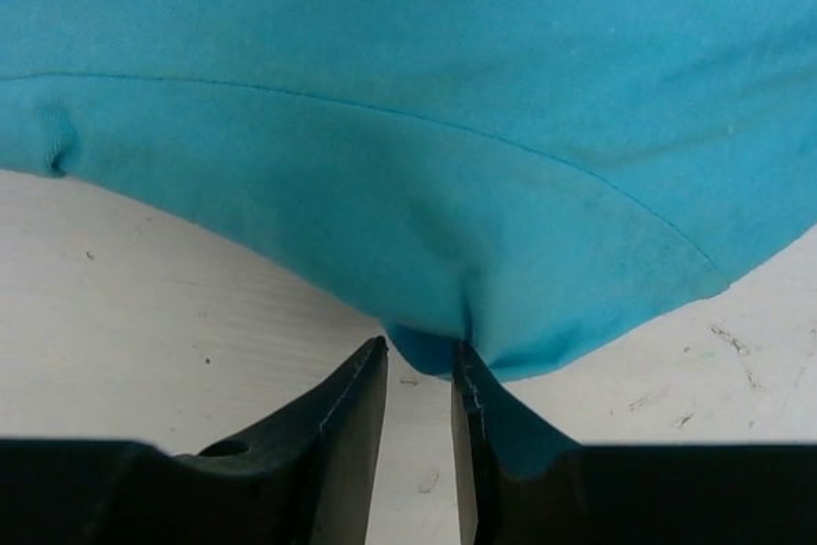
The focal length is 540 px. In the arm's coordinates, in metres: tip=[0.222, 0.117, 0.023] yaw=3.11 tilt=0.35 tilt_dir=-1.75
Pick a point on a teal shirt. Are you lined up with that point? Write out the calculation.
Teal shirt: pixel (440, 163)
Going straight down, the gripper lands at: (417, 336)
Gap right in the picture ≈ 0.006 m
Gap up in the picture ≈ 0.051 m
Picture right, in the arm's axes = (cos(yaw), sin(yaw)) = (cos(3.11), sin(3.11)) = (-1.000, 0.032)
Picture up, in the arm's axes = (-sin(yaw), cos(yaw)) = (-0.032, -1.000)
Move = gap right × picture right + gap up × picture up = 0.006 × (-1.000, 0.032) + 0.051 × (-0.032, -1.000) = (-0.008, -0.051) m
Target = tip + move = (0.222, 0.117) + (-0.008, -0.051) = (0.214, 0.066) m
Length of the move = √((-0.008)² + (-0.051)²) = 0.052 m
Lined up (within 0.02 m)? 0.052 ≥ 0.02, so no
